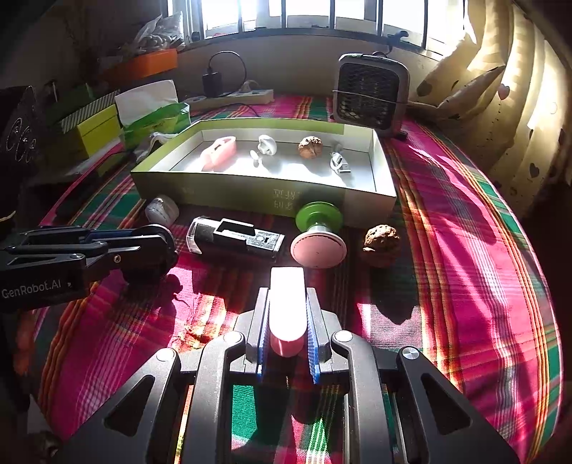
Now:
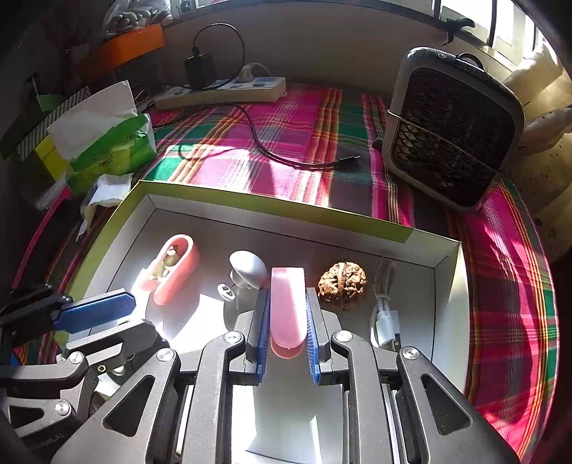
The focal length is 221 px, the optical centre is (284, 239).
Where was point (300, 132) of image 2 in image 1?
[285, 114]
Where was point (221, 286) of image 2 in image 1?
[250, 153]
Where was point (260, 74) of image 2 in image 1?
[255, 88]
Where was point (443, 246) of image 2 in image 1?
[365, 133]
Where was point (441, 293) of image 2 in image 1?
[371, 154]
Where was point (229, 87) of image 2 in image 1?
[235, 95]
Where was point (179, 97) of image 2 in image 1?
[197, 102]
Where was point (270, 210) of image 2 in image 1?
[274, 126]
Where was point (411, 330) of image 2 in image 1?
[357, 167]
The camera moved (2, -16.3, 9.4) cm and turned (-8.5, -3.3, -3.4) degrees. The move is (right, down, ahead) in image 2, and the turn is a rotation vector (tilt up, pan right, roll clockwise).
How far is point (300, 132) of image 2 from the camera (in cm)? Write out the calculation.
Same point in image 1: (285, 114)
Lens distortion: too large to triangulate
Depth by eye ≈ 23.5 cm
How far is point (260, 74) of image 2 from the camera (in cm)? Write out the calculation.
Same point in image 1: (255, 88)
Lens distortion: too large to triangulate
Depth by eye ≈ 33.1 cm
